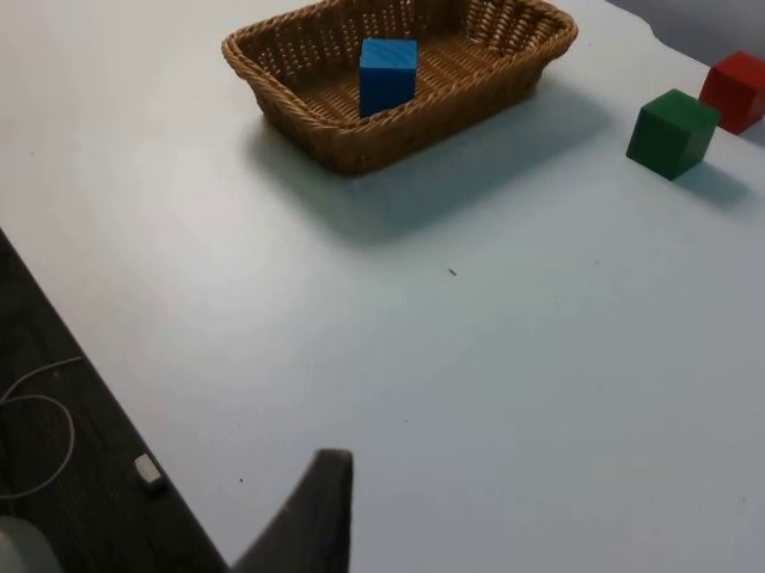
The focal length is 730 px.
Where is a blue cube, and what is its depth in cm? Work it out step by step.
Pixel: (387, 73)
Endpoints: (360, 77), (415, 77)
Apparent size = 415 - 360 = 55 px
True size ~ 4.8 cm
Depth = focal length * true size / apparent size = 730 * 4.8 / 55 = 63.7 cm
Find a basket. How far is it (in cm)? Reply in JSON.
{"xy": [360, 141], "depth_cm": 57.9}
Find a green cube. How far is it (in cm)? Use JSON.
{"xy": [673, 134], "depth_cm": 61.8}
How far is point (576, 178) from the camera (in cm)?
64.3
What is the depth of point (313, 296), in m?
0.536
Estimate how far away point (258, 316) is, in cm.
52.1
